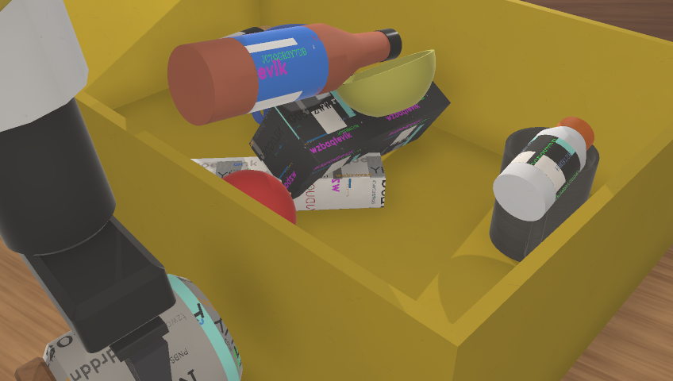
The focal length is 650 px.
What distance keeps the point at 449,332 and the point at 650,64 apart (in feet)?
1.29

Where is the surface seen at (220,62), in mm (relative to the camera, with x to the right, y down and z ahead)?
(-83, -91, 463)

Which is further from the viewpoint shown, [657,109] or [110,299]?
[657,109]

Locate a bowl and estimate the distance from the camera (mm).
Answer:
[390, 85], 553 mm

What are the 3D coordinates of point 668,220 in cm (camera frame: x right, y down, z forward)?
(27.0, 2.4, 52.8)

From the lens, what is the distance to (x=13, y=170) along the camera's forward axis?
0.811 feet

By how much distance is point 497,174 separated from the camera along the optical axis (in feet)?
2.24

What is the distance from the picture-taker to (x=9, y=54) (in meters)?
0.22

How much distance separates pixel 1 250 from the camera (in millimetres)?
583

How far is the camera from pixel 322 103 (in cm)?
60.2

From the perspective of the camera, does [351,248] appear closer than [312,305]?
No

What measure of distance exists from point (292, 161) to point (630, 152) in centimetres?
31.5

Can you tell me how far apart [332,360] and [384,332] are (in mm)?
59

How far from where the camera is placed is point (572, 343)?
448 millimetres

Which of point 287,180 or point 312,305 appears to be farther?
point 287,180

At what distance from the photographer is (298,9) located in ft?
2.77

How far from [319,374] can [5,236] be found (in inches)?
7.37

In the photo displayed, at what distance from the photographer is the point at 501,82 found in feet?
2.20
